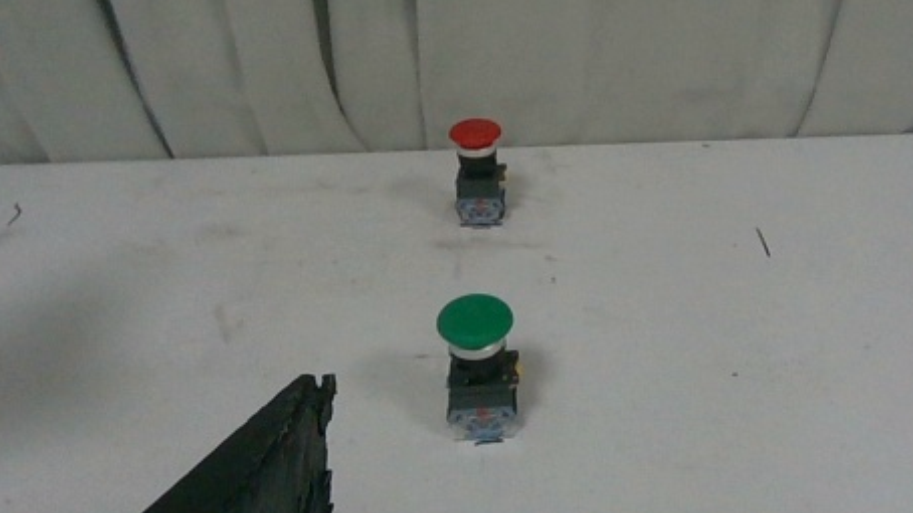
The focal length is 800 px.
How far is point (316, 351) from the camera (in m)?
0.497
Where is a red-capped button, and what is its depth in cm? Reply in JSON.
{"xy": [473, 133], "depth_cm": 57.8}
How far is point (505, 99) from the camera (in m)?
0.684
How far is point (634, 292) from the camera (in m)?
0.540
